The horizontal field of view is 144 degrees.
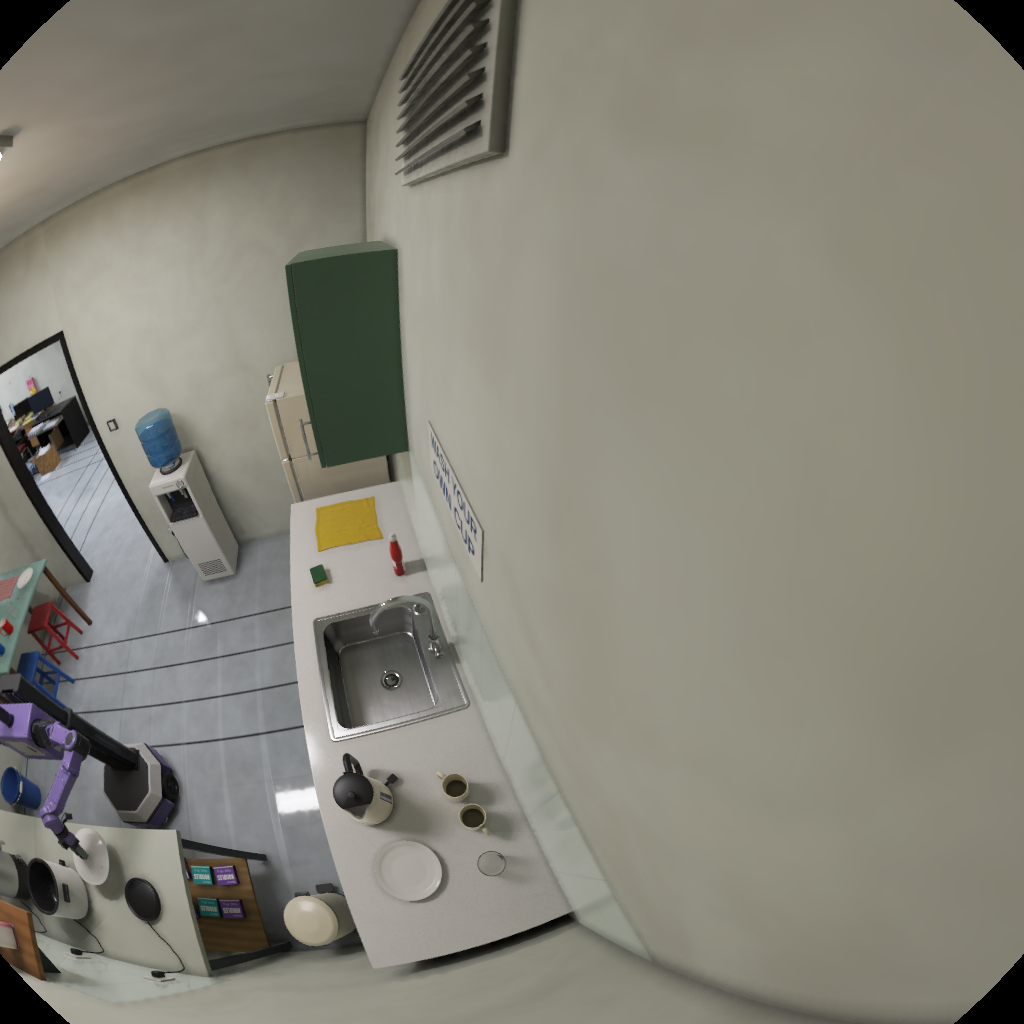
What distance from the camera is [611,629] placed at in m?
0.351

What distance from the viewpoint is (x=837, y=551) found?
0.140 m

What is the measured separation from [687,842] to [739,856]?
7.8cm

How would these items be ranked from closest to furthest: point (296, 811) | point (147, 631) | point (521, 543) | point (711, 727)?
point (711, 727) < point (521, 543) < point (296, 811) < point (147, 631)

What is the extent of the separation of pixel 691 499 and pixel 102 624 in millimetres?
4043

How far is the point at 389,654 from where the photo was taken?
1590mm

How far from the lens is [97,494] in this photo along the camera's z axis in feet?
10.352

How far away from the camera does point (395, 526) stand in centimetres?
192.0

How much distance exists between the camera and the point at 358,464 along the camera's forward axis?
2206 millimetres

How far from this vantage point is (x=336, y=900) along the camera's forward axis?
3.650 ft

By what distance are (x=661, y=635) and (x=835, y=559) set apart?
16.0cm

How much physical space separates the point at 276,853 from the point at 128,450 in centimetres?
275.0

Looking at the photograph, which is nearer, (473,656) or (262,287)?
(473,656)

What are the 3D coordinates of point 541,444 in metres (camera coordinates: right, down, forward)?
(0.030, -0.068, 0.408)

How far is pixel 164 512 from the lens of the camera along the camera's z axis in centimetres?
206.7

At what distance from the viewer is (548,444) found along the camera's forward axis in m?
0.394

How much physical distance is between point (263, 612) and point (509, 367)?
9.216 feet

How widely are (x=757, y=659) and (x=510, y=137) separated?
0.500 m

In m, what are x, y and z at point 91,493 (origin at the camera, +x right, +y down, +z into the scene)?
(-5.277, -0.232, 3.157)

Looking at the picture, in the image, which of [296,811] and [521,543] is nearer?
[521,543]

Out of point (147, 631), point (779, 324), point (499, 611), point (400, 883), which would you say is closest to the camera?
point (779, 324)

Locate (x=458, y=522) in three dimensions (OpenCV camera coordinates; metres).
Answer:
(-0.114, 0.022, 0.861)

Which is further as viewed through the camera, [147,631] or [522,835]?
[147,631]
